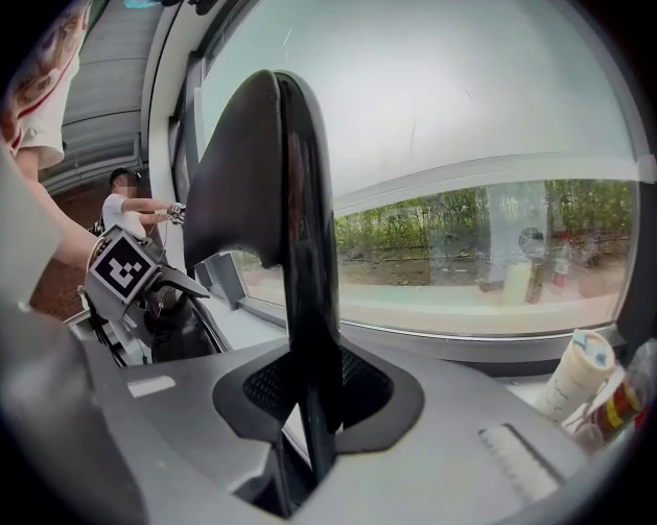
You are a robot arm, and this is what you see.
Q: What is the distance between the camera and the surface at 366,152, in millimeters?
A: ~279 millimeters
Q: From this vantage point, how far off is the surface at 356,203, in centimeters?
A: ~33.5 centimeters
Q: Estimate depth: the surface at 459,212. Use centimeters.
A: ~25.7 centimeters
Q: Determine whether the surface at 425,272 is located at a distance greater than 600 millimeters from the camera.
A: no
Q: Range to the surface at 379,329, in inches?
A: ~16.2 inches
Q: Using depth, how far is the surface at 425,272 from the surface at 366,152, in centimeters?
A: ~29.9 centimeters
